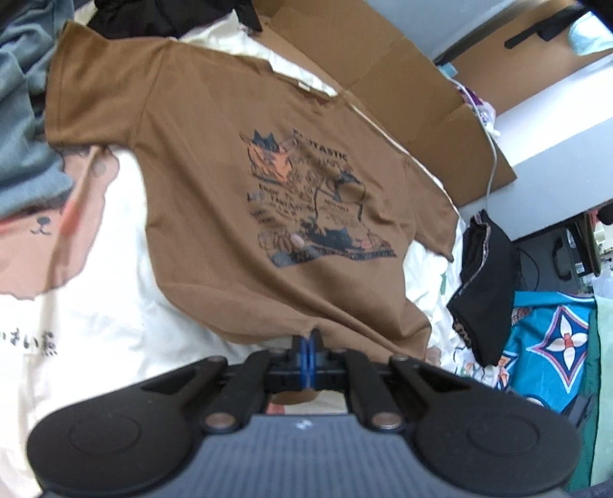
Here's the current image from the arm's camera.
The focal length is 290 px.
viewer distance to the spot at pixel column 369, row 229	43.7 cm.
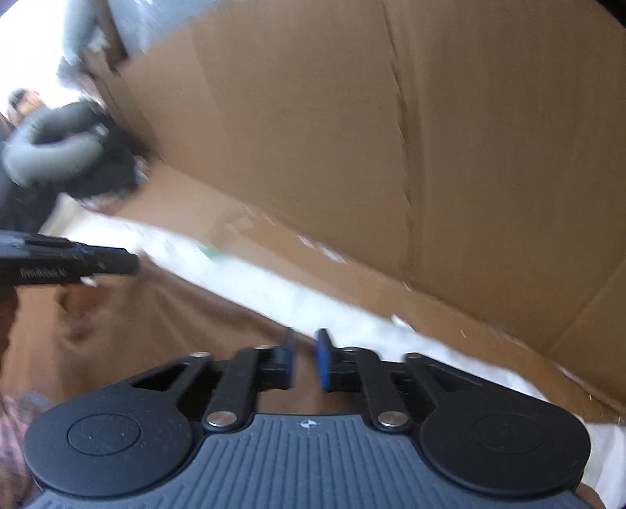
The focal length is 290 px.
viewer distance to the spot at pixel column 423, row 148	11.9 cm.
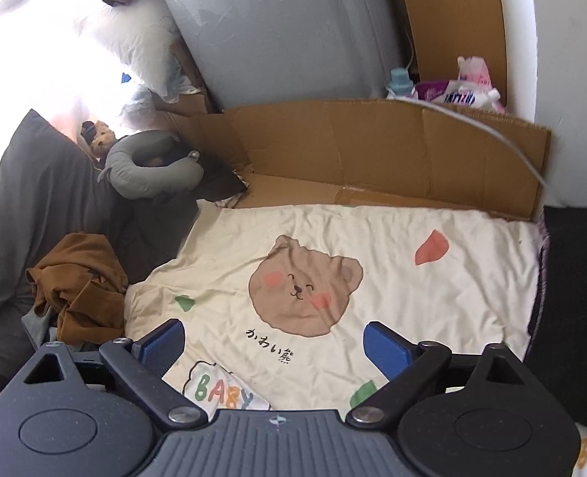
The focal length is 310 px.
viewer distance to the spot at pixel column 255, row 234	69.9 cm.
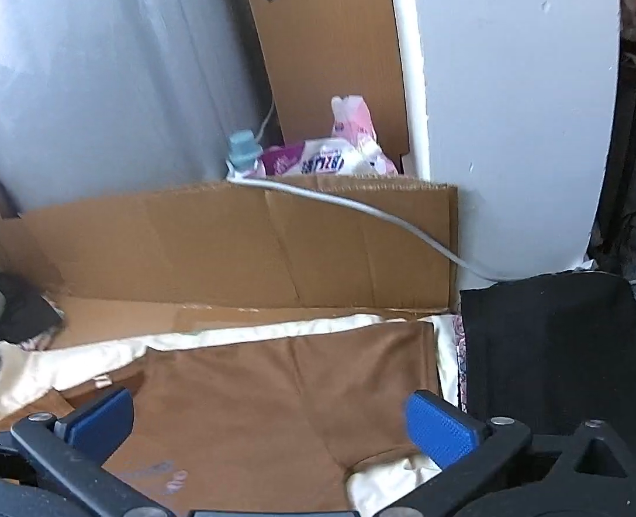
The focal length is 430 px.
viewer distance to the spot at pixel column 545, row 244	53.5 cm.
